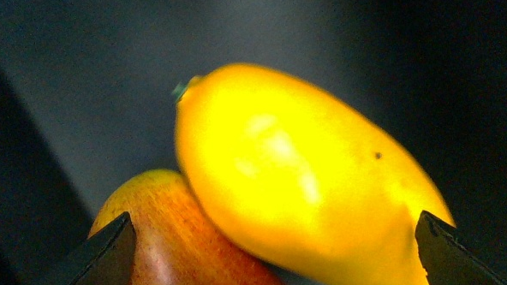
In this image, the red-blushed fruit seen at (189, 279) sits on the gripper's left.
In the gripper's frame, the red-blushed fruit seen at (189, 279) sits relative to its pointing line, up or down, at 10 mm down.
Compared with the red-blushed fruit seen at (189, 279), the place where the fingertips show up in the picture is higher.
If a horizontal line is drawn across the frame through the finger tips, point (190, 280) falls below it.
